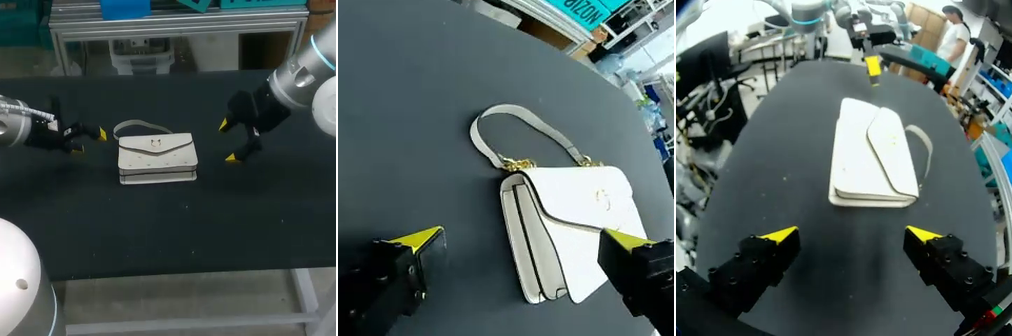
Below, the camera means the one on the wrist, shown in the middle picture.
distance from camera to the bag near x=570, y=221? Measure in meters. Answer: That's 0.190 meters.
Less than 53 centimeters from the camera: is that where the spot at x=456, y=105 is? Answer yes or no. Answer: Yes
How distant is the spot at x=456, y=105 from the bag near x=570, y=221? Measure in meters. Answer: It's about 0.172 meters.
